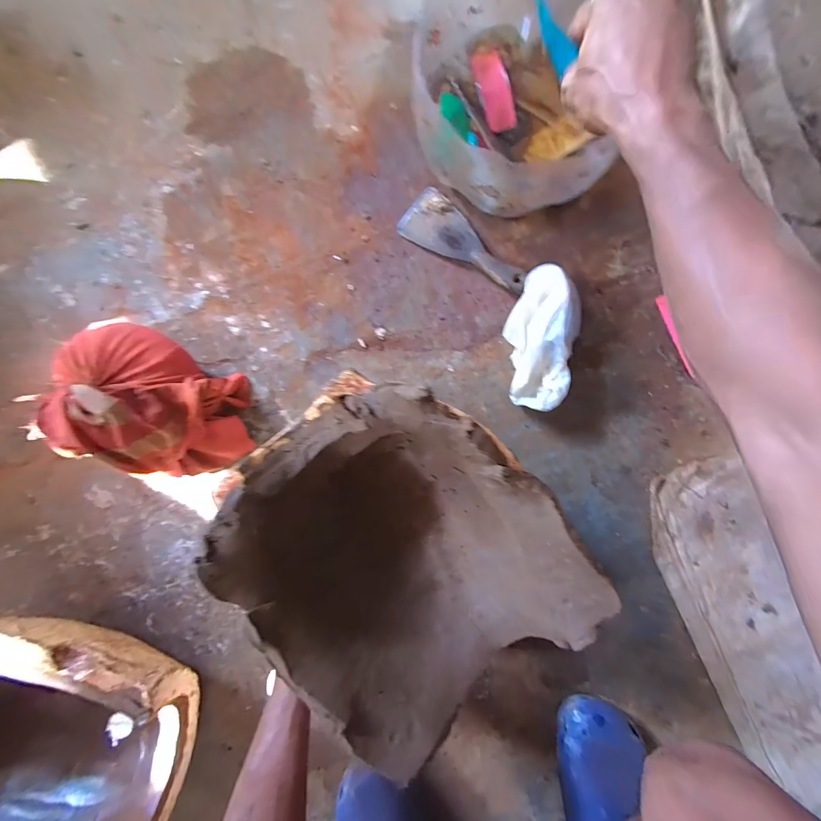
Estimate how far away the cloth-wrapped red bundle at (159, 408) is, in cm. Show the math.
Opposite edges: (49, 390), (256, 447)
Real size: about 25.8 cm
Size in the image = sqrt((256 - 49)^2 + (447 - 390)^2) = 215 px
Focal length: about 360 px
Depth = focal length * real size / size in the image = 360 * 25.8 / 215 = 43.2 cm
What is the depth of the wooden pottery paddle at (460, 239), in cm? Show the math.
Opposite edges: (402, 215), (525, 277)
Real size: about 17.6 cm
Size in the image = sqrt((525 - 402)^2 + (277 - 215)^2) = 138 px
Depth = focal length * real size / size in the image = 360 * 17.6 / 138 = 45.9 cm
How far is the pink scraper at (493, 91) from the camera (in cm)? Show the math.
Opposite edges: (482, 49), (507, 131)
Real size: about 10.6 cm
Size in the image = sqrt((507 - 482)^2 + (131 - 49)^2) = 86 px
Depth = focal length * real size / size in the image = 360 * 10.6 / 86 = 44.4 cm
